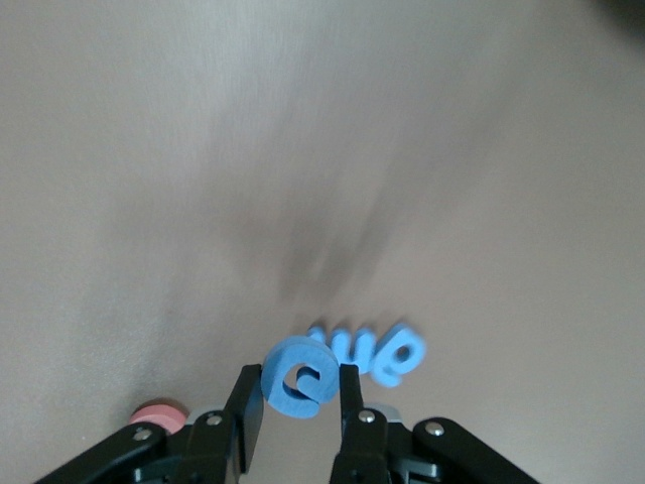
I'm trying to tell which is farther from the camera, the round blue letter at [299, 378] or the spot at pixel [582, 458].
the spot at pixel [582, 458]

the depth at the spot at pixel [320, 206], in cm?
19.8 centimetres

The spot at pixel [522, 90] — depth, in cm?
20.4 centimetres

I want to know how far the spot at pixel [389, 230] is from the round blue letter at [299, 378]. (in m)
0.092 metres

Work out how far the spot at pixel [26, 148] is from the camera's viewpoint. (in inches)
6.6 inches

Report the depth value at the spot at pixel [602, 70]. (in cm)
21.0 centimetres

